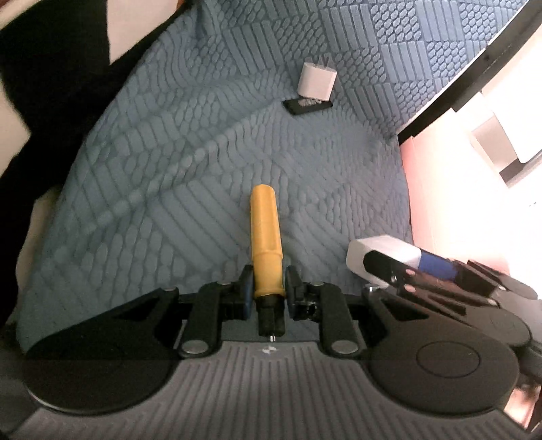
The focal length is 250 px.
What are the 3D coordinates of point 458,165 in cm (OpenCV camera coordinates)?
(25.0, -7.4, 26.8)

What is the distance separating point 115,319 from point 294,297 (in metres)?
0.073

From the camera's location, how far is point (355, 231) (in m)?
0.250

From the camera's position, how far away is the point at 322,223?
231 millimetres

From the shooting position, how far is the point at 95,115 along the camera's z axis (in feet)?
0.492

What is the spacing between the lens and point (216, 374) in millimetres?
51

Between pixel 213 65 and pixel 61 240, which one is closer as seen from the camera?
pixel 61 240

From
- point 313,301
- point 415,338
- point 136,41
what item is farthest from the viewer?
point 136,41

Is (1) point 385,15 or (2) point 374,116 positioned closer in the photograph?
(1) point 385,15

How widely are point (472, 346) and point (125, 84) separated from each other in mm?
260

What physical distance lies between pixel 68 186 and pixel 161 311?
0.429 feet

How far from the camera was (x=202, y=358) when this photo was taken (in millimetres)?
58

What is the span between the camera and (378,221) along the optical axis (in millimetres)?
276

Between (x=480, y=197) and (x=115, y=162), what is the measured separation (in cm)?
36.7

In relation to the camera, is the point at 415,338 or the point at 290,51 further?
the point at 290,51

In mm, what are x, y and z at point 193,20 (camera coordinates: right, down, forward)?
(-85, -219, 205)

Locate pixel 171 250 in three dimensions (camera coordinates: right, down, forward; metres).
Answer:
(-0.067, 0.020, 0.163)

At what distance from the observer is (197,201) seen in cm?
18.5

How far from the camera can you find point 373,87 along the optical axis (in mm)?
301

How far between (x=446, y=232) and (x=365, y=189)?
0.394 feet

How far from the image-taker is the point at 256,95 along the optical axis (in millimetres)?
257

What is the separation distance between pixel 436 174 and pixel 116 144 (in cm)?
37.5

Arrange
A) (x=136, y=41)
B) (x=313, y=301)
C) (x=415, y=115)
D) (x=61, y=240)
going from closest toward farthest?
(x=313, y=301)
(x=61, y=240)
(x=136, y=41)
(x=415, y=115)
